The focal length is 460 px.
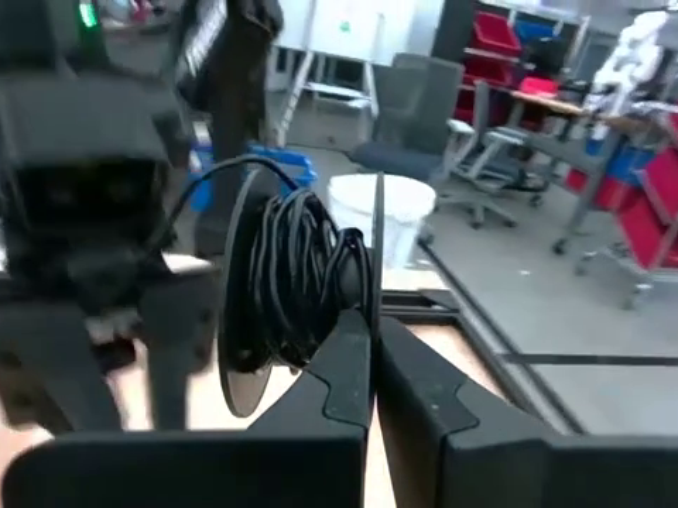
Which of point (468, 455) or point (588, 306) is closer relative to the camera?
point (468, 455)

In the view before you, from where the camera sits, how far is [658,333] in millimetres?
2486

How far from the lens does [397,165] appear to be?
2596mm

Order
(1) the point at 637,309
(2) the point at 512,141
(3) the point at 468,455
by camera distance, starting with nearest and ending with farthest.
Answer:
(3) the point at 468,455 → (1) the point at 637,309 → (2) the point at 512,141

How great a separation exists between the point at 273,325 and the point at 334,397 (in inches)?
2.31

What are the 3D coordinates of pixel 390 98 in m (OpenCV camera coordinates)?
(0.342, -1.039, 3.046)

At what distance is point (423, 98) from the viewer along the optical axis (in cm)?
290.4

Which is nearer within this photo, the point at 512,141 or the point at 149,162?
the point at 149,162

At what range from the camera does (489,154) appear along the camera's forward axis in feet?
11.313

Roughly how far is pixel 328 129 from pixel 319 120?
0.545ft

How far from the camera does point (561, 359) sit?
6.869ft

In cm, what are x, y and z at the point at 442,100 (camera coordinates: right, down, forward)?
(64.0, -94.6, 282.9)

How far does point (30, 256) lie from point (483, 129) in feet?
12.110

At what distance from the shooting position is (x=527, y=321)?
7.690ft

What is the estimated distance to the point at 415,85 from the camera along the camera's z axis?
2.933 meters

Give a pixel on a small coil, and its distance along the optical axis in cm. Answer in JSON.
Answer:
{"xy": [291, 275], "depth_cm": 12.4}

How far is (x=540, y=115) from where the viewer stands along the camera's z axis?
390.2cm

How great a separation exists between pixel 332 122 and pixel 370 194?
11.555 feet
